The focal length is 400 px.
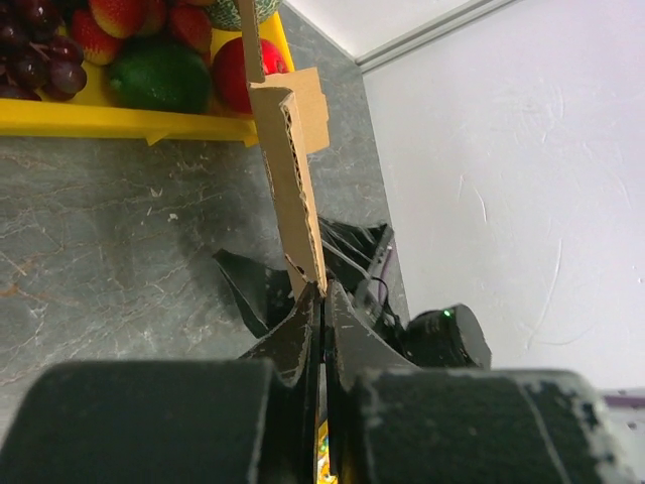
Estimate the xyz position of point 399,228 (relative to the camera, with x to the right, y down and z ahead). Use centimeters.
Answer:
(14.5, -3.0, 81.2)

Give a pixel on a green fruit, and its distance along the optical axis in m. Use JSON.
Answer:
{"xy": [162, 76], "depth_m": 0.294}

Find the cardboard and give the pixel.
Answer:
(293, 171)

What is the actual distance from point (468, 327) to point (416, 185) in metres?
0.508

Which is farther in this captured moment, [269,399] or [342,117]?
[342,117]

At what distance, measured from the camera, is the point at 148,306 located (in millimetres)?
308

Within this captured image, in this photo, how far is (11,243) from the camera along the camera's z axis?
0.240 m

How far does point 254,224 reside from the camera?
43.3 centimetres

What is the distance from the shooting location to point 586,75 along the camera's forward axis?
650mm

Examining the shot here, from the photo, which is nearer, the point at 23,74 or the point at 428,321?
the point at 23,74

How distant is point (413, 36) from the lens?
30.58 inches

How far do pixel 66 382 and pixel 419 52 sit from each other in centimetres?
87.9

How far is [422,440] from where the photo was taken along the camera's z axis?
31mm

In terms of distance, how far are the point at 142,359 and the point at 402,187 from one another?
0.618 metres

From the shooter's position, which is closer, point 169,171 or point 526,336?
point 169,171

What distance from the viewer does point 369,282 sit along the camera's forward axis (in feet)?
1.003

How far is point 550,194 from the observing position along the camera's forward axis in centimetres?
67.5

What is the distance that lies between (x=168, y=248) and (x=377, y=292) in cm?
17.9

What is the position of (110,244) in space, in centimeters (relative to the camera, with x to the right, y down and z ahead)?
(-16.3, 0.1, 29.2)
